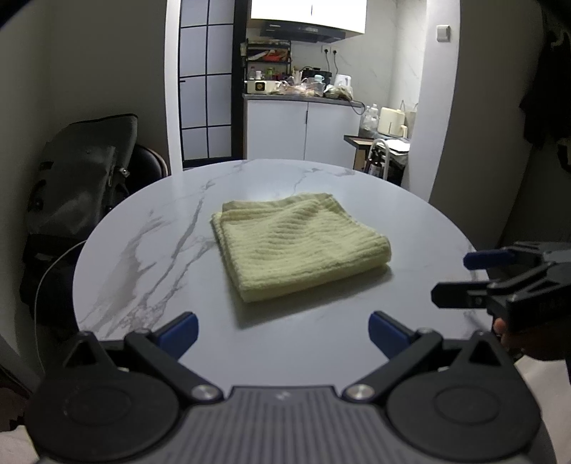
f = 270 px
Question: How far is it from pixel x=356, y=77 over to the folded towel at x=300, y=246?
Answer: distance from pixel x=356, y=77 to the folded towel at x=300, y=246 is roughly 2700 millimetres

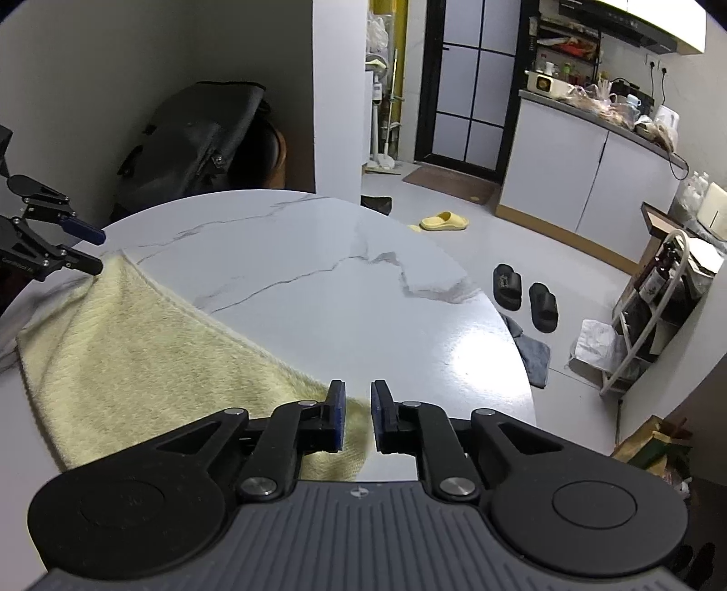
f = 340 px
Question: How far is it from the tabletop at x=341, y=291 over to pixel x=589, y=400?
Answer: distance from the tabletop at x=341, y=291 to pixel x=589, y=400 is roughly 1146 millimetres

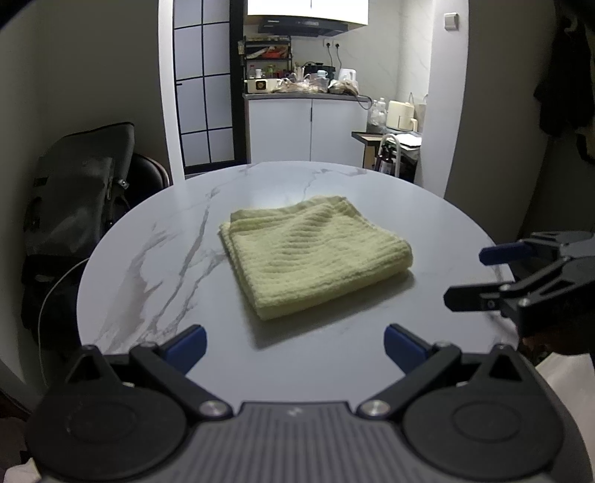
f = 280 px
Question: How far is it from the dark bag at x=78, y=193 over to pixel x=469, y=82?
Answer: distance from the dark bag at x=78, y=193 to pixel x=469, y=82 is roughly 1457 millimetres

